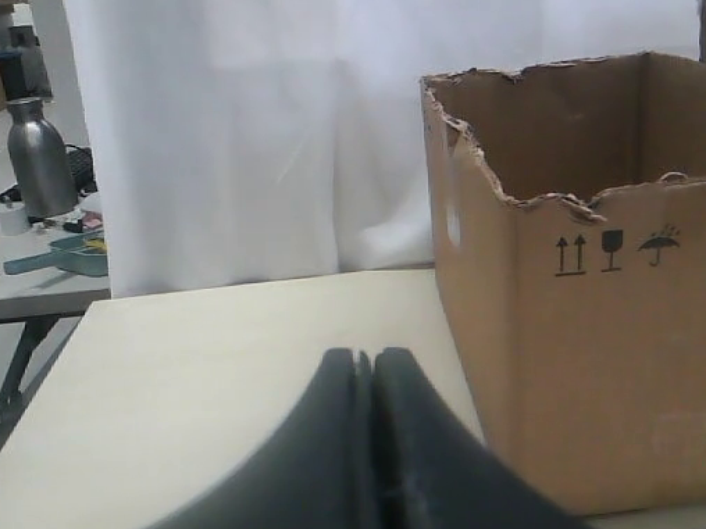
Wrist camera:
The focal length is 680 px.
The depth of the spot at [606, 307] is 31.2 centimeters.
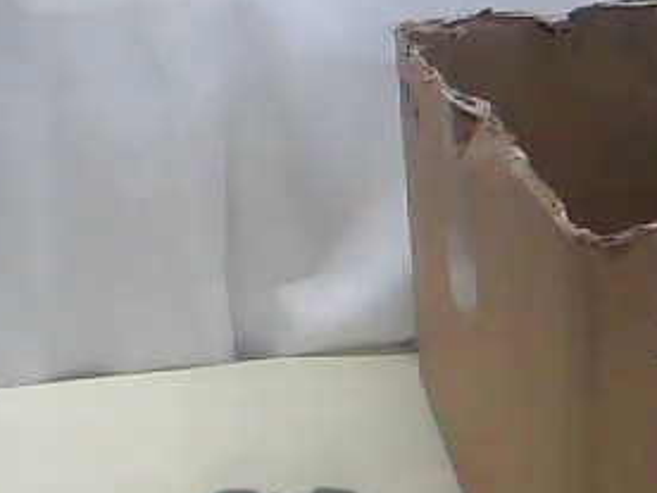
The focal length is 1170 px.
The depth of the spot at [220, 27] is 63.5 centimeters.
